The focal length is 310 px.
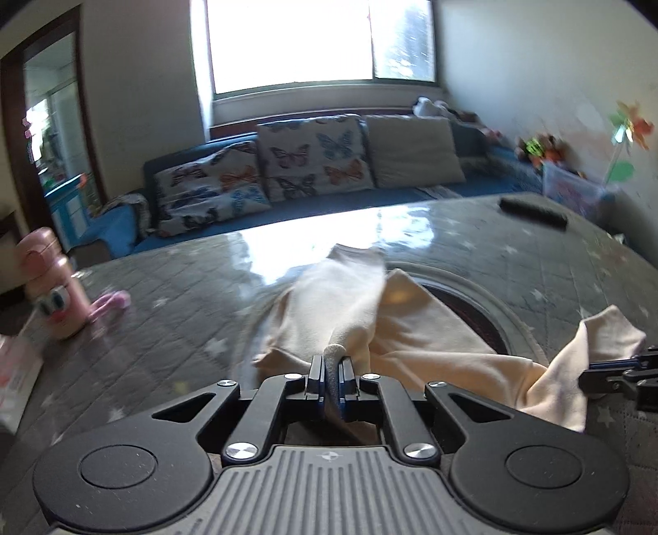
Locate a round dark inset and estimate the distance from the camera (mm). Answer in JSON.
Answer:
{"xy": [477, 317], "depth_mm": 313}

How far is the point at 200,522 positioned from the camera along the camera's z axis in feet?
0.12

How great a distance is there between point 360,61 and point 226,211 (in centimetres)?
193.4

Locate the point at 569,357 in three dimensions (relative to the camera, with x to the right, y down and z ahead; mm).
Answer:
(196, 56, 191)

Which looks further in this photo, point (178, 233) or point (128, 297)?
point (178, 233)

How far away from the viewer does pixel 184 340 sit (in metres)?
0.31

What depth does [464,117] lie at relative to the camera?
204.6cm

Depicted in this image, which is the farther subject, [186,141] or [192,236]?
[186,141]

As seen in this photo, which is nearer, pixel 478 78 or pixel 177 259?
pixel 177 259

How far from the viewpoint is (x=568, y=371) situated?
18.4 centimetres

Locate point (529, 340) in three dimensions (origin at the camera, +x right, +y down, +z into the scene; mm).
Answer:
(208, 54, 273)

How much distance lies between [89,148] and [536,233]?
2336 millimetres

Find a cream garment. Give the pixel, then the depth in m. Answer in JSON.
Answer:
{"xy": [415, 329], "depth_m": 0.301}

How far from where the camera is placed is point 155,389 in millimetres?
251

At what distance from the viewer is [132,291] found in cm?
39.7

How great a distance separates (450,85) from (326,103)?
119.5 centimetres

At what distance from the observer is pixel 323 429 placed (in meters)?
0.21

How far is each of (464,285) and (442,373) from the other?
6.93 inches

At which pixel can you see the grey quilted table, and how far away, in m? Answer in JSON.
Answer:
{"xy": [173, 329], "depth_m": 0.323}

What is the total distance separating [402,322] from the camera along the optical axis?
12.10 inches
